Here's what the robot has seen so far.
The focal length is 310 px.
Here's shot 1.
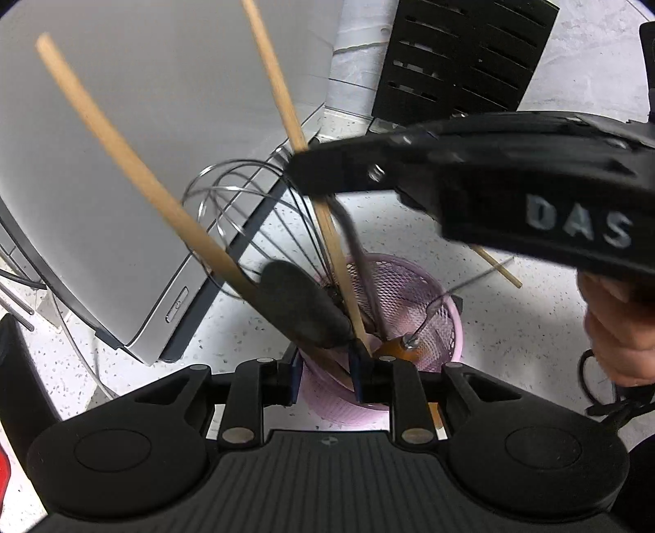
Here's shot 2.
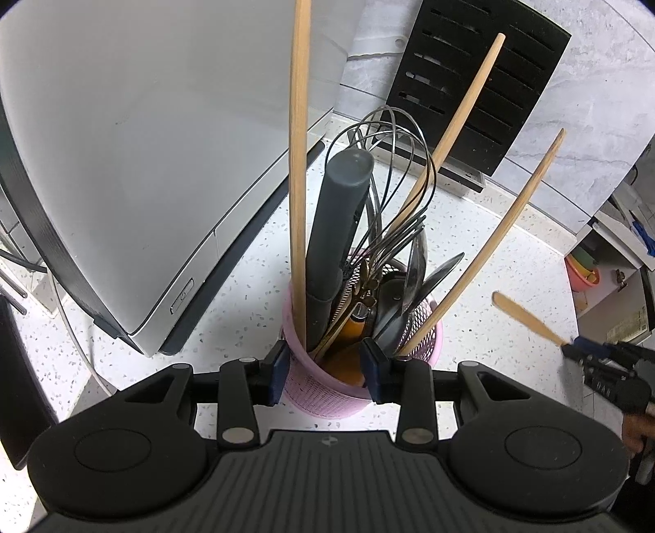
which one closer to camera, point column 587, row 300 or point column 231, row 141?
That would be point column 231, row 141.
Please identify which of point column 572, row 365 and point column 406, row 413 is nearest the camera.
Pretty sure it's point column 406, row 413.
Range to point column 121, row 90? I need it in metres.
The camera is 0.074 meters from point column 121, row 90.
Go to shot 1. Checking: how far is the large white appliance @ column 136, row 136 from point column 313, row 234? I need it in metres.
About 0.213 meters, straight-line.
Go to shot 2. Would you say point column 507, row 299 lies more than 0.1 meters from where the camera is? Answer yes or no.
Yes.
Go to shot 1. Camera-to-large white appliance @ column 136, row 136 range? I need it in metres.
Estimated at 0.103 meters.
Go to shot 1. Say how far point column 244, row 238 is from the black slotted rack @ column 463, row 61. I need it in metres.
Just about 0.297 meters.
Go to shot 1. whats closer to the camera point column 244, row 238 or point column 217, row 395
Point column 217, row 395 is in front.
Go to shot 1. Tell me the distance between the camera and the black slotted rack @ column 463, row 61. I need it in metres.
I'd estimate 0.240 meters.
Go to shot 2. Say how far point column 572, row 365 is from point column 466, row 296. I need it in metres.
Roughly 0.188 meters.
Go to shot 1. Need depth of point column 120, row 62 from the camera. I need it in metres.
Roughly 0.073 meters from the viewpoint.
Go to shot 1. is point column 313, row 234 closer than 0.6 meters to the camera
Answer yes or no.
Yes.
